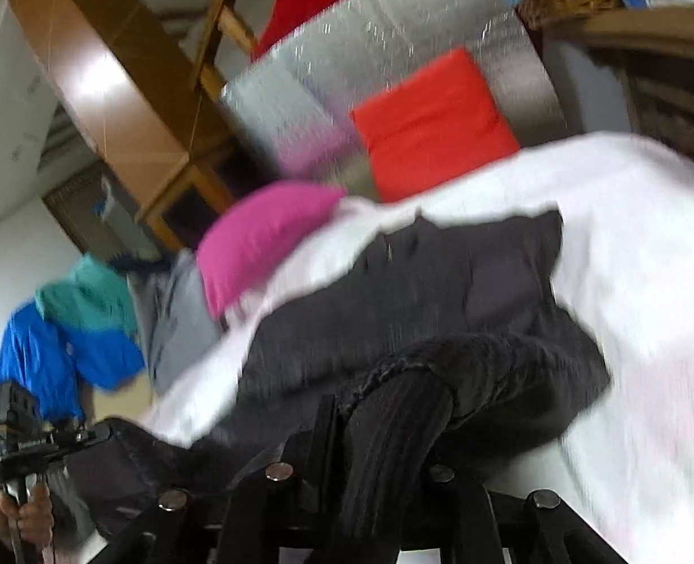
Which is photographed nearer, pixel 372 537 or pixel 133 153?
pixel 372 537

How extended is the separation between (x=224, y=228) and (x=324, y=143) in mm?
513

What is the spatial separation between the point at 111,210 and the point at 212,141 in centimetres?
386.2

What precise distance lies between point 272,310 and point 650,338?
54.9 cm

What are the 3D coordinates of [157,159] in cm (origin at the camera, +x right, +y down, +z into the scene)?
(-68.3, -45.8, 107.8)

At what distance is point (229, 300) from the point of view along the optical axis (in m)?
0.772

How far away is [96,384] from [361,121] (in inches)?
42.13

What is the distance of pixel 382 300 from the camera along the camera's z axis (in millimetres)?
433

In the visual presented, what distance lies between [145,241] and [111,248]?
0.650 metres

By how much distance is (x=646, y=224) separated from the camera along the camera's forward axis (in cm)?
30.9

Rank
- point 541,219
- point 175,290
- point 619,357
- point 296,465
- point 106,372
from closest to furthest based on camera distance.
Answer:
point 296,465 < point 619,357 < point 541,219 < point 106,372 < point 175,290

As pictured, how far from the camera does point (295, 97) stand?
1.041 m

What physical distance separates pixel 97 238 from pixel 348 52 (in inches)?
180.38

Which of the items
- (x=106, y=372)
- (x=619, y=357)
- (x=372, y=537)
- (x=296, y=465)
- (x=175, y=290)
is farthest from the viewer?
(x=175, y=290)

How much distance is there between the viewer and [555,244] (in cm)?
34.9

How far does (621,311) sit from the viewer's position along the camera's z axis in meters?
0.261

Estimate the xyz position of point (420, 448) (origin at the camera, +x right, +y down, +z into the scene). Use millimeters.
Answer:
(18, 41, 79)

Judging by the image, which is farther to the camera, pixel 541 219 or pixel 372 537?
pixel 541 219

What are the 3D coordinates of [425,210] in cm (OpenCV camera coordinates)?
(16.2, -14.9, 70.0)

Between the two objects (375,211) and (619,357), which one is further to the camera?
(375,211)

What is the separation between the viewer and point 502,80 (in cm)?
82.0

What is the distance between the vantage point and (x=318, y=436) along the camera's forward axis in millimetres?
94

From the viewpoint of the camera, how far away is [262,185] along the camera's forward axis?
1.282m
